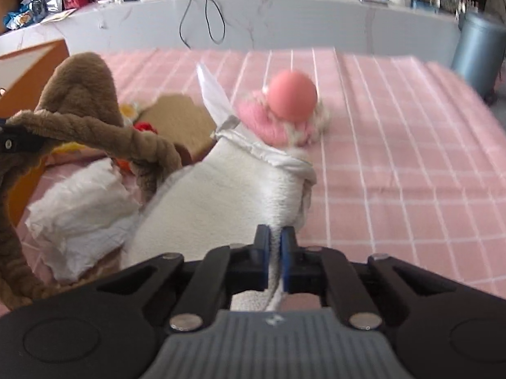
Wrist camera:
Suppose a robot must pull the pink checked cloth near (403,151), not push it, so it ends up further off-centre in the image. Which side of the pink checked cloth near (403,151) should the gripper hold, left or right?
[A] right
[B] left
A
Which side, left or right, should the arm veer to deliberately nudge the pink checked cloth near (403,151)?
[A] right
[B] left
A
